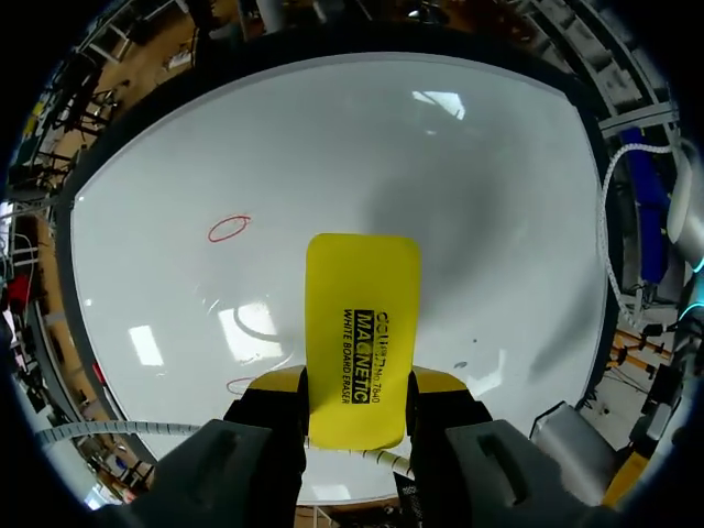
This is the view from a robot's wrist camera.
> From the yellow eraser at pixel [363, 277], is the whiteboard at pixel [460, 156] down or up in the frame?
Up
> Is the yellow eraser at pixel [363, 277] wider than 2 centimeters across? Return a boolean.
True
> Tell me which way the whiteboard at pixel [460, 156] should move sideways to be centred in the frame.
Left
